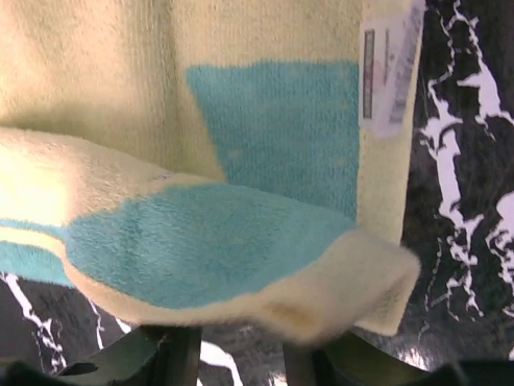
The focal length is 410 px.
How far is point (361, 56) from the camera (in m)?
0.123
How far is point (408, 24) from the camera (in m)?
0.117
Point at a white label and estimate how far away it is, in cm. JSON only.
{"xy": [390, 38], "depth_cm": 11.9}
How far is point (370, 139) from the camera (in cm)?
13.3
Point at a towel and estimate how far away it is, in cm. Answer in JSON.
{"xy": [155, 149], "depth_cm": 14.5}
